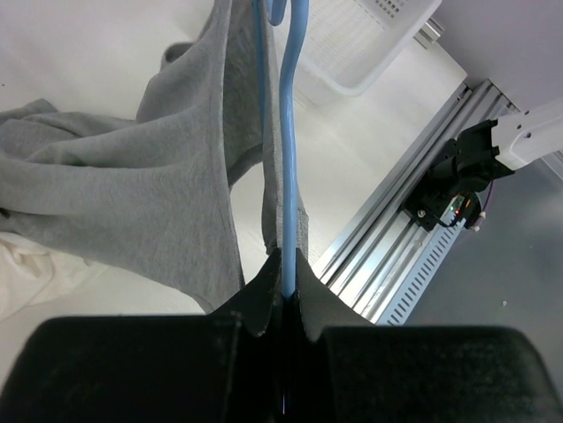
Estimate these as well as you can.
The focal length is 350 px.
**Question:** Camera distance of the point at (168, 39)? No need to be exact.
**Answer:** About 54 cm from the camera.

**Question:** Camera distance of the point at (33, 302)? No need to be exact.
**Answer:** About 39 cm from the camera.

**Question:** Camera distance of the point at (408, 160)? No need to be exact.
**Answer:** About 63 cm from the camera.

